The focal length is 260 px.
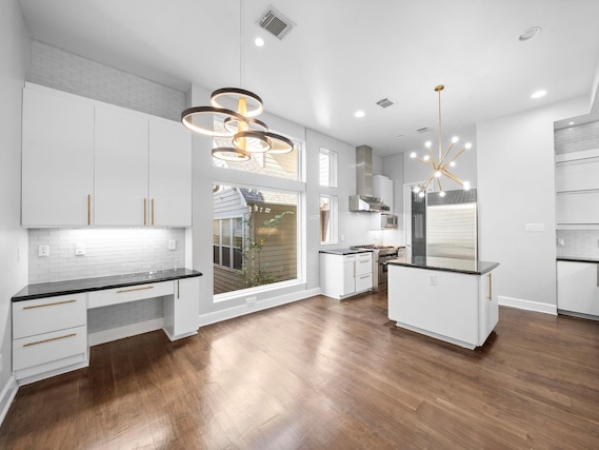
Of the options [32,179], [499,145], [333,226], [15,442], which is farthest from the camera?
[333,226]

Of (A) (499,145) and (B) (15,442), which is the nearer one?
(B) (15,442)

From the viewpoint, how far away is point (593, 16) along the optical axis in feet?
7.60

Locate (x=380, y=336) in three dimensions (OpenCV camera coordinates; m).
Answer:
(1.04, 1.42, 3.22)

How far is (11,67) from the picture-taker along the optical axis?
2.21 m

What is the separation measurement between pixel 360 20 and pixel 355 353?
3.42m

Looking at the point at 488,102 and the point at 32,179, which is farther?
the point at 488,102

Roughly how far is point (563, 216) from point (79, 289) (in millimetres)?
6642

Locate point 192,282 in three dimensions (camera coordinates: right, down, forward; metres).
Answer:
(-1.36, 0.74, 3.29)

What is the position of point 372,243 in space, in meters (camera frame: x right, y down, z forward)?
(1.95, 0.50, 6.76)

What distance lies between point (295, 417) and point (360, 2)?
11.4ft

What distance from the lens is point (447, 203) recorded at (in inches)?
205

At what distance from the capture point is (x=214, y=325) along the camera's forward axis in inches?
146

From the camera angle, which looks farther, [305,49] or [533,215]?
[533,215]

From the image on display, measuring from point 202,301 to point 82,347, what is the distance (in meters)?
1.34

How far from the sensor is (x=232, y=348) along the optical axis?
2980 mm

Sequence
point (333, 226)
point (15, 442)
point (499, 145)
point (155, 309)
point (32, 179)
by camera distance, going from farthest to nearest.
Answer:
point (333, 226) → point (499, 145) → point (155, 309) → point (32, 179) → point (15, 442)

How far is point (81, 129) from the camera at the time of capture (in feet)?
9.02

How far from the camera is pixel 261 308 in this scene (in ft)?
14.2

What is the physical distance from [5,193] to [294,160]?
12.8 feet

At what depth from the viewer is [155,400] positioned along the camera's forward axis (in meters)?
2.09

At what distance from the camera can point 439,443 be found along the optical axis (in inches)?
63.5

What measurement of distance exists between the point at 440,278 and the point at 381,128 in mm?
3358
